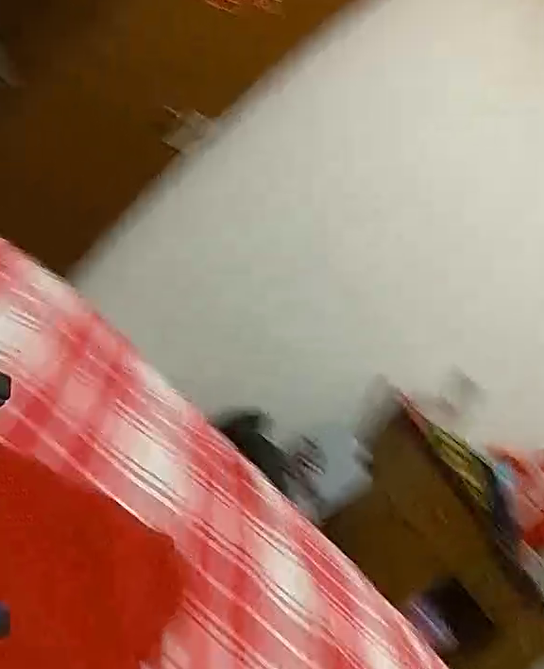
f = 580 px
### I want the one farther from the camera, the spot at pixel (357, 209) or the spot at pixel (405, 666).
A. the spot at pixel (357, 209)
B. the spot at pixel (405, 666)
A

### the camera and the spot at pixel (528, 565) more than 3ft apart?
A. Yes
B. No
A

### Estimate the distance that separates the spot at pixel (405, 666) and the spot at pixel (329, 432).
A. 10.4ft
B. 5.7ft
B

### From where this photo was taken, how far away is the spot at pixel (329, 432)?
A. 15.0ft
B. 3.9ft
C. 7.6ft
C

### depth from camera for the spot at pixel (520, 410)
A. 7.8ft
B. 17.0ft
A

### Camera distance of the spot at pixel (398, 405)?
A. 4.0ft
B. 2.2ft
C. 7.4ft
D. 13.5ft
C

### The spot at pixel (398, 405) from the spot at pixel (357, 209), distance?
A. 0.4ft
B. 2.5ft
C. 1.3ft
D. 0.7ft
B

